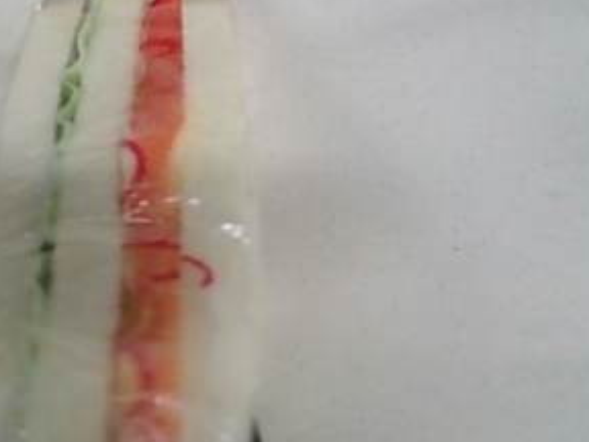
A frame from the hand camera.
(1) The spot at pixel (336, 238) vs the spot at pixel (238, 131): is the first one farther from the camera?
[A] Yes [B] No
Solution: A
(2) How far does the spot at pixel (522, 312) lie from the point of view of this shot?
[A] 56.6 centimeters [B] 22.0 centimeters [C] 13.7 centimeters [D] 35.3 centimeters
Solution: B
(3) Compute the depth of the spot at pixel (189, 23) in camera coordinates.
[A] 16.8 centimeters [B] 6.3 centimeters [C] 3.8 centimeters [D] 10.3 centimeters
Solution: A
